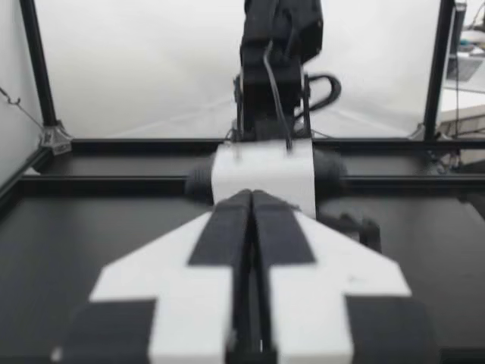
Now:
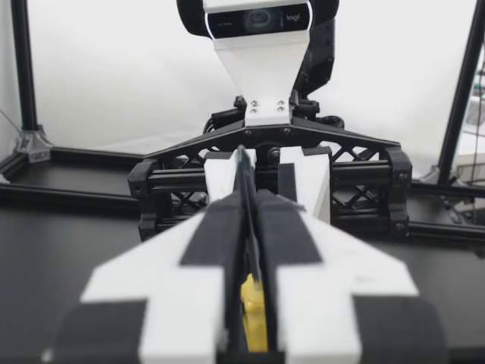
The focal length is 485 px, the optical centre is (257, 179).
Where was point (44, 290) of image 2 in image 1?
[85, 261]
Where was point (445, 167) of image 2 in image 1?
[429, 124]
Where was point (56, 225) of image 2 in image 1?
[86, 207]
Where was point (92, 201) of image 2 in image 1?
[114, 183]
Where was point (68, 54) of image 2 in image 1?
[77, 52]
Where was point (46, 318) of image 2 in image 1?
[91, 282]
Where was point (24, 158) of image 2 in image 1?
[49, 152]
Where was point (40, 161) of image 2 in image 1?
[63, 153]
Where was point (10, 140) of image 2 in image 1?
[34, 136]
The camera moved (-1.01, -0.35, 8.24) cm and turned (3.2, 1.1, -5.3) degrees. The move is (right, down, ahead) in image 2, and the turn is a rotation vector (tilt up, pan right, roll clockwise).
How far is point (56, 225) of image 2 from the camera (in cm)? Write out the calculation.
Match in image 1: (86, 207)
Lens distortion: small
Without the rotation = (86, 207) rotated by (-3.2, -1.1, 5.3) degrees = (72, 218)
Shift in x = 72 − 56 = 16 px
Pixels from centre = 72 − 257 = -185 px
Depth = (focal length × move right − pixels from centre × move ahead) / shift = (485 × (-1.01) − (-185) × 8.24) / 16 = (-489.85 − (-1524.4)) / 16 = 1034.55 / 16 = 64.7 cm
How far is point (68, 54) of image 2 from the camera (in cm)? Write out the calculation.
Match in image 1: (77, 52)
Lens distortion: small
Without the rotation = (77, 52) rotated by (-3.2, -1.1, 5.3) degrees = (80, 63)
Shift in x = 80 − 68 = 12 px
Pixels from centre = 80 − 257 = -177 px
Depth = (focal length × move right − pixels from centre × move ahead) / shift = (485 × (-1.01) − (-177) × 8.24) / 12 = (-489.85 − (-1458.48)) / 12 = 968.63 / 12 = 80.7 cm
